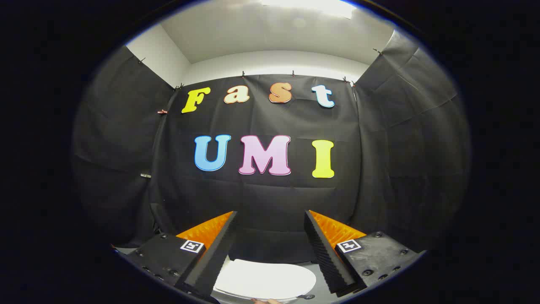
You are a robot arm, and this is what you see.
Prompt: How much is the distance from the surface at [323, 204] to the surface at [249, 101]? Use cm.
Response: It comes to 115.0 cm.

Prompt: From where this photo was taken, how far away is the surface at [323, 204]? Use cm.
Response: Maybe 91.9 cm.

Prompt: What's the depth of the surface at [228, 77] in this frame? Use cm.
Response: Its depth is about 124.5 cm.

Prompt: Distance between the surface at [311, 138] and the surface at [232, 66] please
Use cm.
Response: roughly 171.4 cm

Prompt: What's nearer the camera in this picture, the surface at [311, 138] or the surface at [240, 63]?
Response: Should be the surface at [311, 138].

